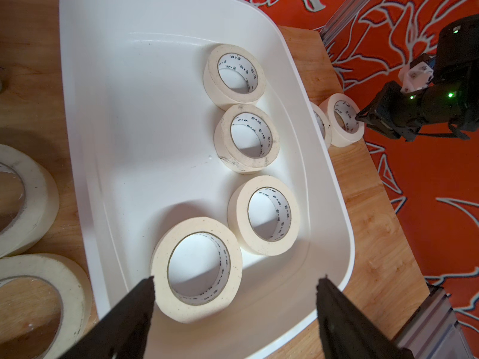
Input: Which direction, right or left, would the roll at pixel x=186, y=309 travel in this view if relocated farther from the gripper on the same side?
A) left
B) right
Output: A
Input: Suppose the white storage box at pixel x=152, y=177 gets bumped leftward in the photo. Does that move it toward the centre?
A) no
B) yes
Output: A
